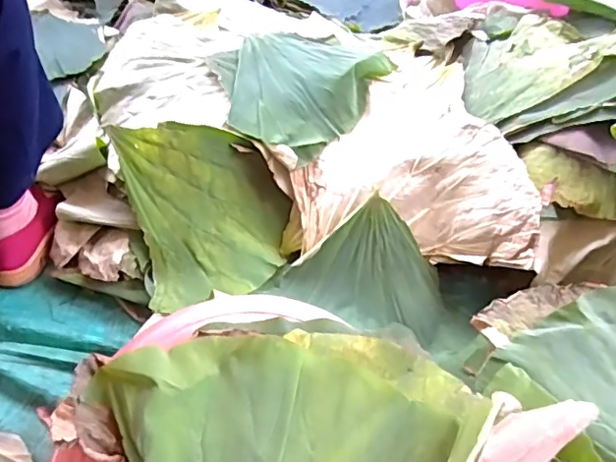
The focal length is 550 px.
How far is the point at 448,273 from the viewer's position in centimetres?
83.7

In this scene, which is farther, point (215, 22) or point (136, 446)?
point (215, 22)

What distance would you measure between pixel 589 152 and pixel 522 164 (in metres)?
0.096

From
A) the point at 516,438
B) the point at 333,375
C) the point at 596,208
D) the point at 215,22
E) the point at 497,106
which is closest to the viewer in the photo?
the point at 516,438

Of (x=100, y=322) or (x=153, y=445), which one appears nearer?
(x=153, y=445)

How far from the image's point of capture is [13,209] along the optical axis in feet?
2.627

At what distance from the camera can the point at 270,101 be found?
857 mm

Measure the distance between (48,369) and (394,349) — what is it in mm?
482

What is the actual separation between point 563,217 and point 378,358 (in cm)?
37.8

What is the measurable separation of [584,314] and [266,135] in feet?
1.642

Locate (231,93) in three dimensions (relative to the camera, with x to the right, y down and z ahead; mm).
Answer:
(-120, -216, 863)

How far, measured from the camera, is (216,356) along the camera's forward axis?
563 millimetres

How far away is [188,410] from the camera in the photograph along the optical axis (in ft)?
1.727

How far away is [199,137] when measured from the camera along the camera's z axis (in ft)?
2.720

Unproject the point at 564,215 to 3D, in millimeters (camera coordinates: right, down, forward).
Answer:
(362, -22, 769)

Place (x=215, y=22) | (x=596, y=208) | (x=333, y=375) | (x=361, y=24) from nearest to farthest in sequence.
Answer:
(x=333, y=375) → (x=596, y=208) → (x=215, y=22) → (x=361, y=24)

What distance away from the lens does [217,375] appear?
1.814ft

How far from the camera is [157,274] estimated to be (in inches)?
32.18

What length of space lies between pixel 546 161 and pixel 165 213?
0.562 m

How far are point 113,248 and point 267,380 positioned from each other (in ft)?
1.272

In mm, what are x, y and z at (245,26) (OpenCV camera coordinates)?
(-111, -362, 968)

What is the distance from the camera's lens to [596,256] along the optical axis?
0.768 meters

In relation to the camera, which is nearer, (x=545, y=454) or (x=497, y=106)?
(x=545, y=454)
